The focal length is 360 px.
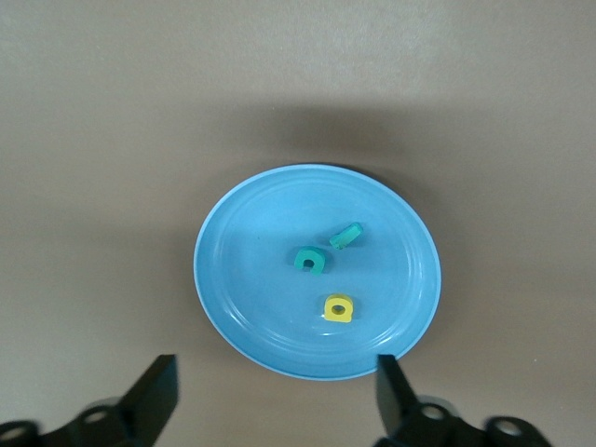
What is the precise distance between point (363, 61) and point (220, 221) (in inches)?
6.21

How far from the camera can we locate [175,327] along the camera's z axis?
356 millimetres

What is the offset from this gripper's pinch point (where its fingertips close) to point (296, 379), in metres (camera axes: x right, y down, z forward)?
(0.006, 0.091, 0.198)

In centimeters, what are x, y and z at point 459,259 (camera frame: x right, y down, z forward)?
(12.9, 2.6, 29.3)

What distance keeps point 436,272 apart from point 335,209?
89 millimetres

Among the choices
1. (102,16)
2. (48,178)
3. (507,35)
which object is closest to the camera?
(507,35)

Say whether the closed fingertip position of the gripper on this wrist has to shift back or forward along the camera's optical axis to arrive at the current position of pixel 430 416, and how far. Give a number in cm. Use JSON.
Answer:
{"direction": "back", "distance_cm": 6.1}

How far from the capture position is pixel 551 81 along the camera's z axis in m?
0.237

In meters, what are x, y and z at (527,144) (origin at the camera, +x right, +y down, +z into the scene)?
(0.160, -0.059, 0.253)

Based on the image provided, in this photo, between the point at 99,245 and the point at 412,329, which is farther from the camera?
the point at 99,245

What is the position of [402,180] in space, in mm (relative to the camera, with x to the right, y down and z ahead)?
(78, -36, 275)

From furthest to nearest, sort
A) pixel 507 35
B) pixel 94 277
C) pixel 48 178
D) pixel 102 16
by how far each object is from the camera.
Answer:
pixel 94 277, pixel 48 178, pixel 102 16, pixel 507 35

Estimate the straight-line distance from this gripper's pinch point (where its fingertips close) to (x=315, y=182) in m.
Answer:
0.147

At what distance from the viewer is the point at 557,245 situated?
27.8 cm

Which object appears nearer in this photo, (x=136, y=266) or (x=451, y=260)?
(x=451, y=260)

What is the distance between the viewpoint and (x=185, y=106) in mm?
274

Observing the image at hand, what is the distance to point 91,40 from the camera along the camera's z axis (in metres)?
0.263

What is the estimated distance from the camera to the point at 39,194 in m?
0.318

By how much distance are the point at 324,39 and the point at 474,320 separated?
258 millimetres

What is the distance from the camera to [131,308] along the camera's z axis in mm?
354

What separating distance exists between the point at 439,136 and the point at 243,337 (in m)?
0.233

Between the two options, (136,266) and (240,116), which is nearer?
(240,116)

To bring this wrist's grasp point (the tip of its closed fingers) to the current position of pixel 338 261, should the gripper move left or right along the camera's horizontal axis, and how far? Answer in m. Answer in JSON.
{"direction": "right", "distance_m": 0.041}

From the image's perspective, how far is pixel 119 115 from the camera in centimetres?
28.3

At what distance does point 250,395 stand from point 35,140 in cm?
31.1

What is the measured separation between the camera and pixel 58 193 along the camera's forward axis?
12.44 inches

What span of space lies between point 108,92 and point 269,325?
0.765 feet
